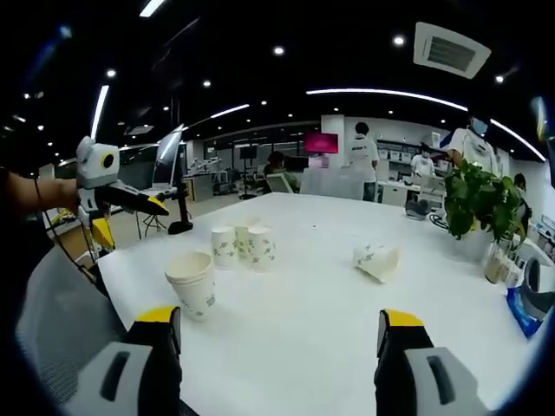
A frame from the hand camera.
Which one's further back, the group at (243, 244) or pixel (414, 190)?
Pixel (414, 190).
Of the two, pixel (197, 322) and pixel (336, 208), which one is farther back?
Pixel (336, 208).
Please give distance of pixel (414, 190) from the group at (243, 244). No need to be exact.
114 inches.
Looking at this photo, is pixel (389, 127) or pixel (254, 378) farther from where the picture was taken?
Pixel (389, 127).
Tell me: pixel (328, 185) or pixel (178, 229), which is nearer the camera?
Pixel (178, 229).
